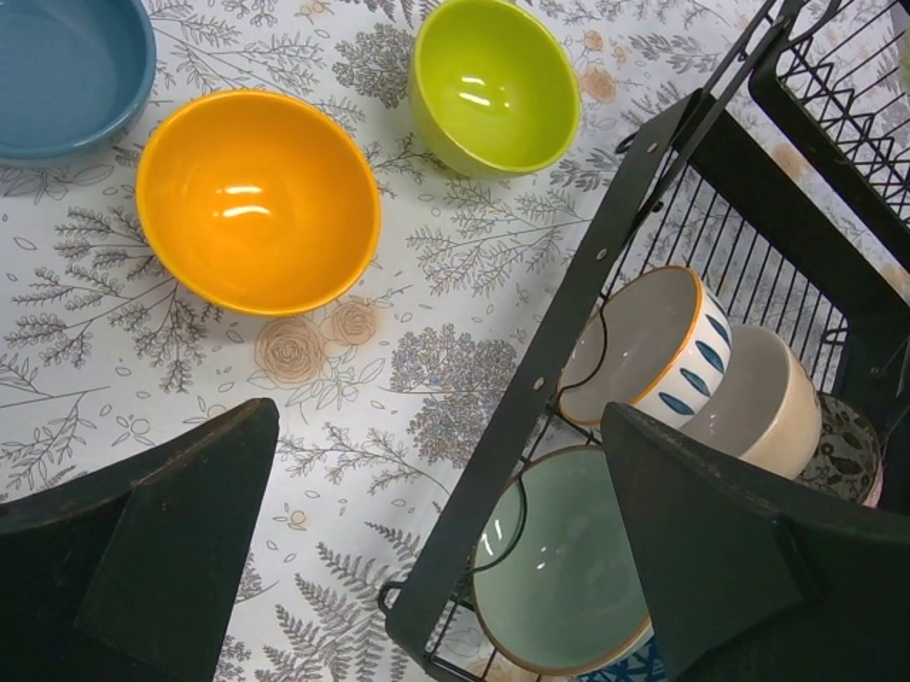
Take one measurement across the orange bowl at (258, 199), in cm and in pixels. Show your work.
True size ≈ 11.1 cm
Edge pixels: (135, 203), (380, 203)
Size in pixels = 380 - 135 = 245 px
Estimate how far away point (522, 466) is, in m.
0.36
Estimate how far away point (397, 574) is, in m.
0.32
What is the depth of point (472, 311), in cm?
36.6
